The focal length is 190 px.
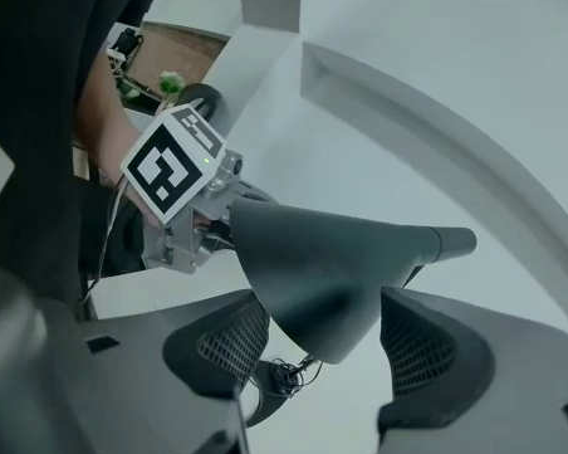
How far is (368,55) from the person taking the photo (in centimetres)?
35.6

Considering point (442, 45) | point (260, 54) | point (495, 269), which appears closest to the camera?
point (442, 45)

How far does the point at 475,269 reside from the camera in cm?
39.6

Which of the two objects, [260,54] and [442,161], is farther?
[260,54]

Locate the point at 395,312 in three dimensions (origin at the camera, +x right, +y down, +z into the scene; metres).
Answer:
(0.054, 0.046, 0.085)

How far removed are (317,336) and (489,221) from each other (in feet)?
2.049

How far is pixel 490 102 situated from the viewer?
213mm

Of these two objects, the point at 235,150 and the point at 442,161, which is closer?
the point at 442,161

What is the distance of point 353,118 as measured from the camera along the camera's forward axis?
1.799ft

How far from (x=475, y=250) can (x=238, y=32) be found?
1.243 metres

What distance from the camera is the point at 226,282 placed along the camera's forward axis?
0.562 m

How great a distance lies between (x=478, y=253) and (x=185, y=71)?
81.69 inches

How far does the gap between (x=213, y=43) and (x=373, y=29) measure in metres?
1.289

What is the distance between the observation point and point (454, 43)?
0.721ft

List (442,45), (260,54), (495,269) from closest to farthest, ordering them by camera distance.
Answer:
1. (442,45)
2. (495,269)
3. (260,54)

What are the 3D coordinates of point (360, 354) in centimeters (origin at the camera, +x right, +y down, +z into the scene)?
(21.7, 41.1, 53.0)

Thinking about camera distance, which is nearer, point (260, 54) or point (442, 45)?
point (442, 45)

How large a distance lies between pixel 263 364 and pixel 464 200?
2.286 feet

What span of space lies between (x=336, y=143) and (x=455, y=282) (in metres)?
0.604

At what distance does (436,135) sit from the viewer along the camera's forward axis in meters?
0.410

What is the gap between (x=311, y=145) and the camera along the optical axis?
0.647m

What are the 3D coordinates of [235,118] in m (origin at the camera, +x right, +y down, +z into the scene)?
(-0.179, -0.358, 0.594)

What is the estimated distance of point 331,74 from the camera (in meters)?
0.570
